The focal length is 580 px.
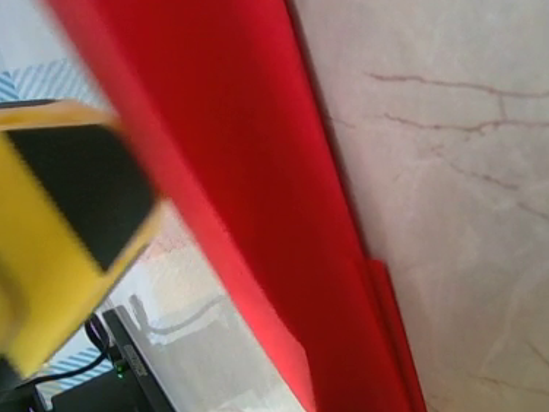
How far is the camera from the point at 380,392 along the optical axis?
7.7 cm

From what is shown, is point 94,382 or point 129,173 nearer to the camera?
point 129,173

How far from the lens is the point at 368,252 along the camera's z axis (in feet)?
0.24

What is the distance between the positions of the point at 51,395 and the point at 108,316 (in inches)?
3.28

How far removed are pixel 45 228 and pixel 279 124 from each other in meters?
0.05

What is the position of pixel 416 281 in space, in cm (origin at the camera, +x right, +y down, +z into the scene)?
(1.7, 0.9, 6.7)

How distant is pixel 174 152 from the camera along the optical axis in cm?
8.1

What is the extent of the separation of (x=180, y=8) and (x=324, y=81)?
2.0 cm

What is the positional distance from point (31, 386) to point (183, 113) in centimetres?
39.5

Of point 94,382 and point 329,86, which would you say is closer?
point 329,86

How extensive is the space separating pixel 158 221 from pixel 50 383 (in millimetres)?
381

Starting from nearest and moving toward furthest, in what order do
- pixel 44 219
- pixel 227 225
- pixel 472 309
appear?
1. pixel 472 309
2. pixel 227 225
3. pixel 44 219

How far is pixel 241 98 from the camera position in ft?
0.24

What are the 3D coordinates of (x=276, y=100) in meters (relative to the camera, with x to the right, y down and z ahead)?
(0.000, -0.013, 0.072)

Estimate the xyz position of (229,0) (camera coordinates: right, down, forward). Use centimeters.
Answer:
(-0.5, -2.5, 7.1)

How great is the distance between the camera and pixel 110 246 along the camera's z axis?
0.10 m

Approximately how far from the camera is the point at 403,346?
0.242ft

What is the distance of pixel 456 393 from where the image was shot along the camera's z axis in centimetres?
6.7

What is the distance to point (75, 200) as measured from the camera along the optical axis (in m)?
0.10

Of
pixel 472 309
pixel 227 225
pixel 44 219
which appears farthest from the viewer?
pixel 44 219

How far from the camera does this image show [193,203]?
0.282ft

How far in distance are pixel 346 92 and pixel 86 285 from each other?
0.07m

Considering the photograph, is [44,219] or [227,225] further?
[44,219]
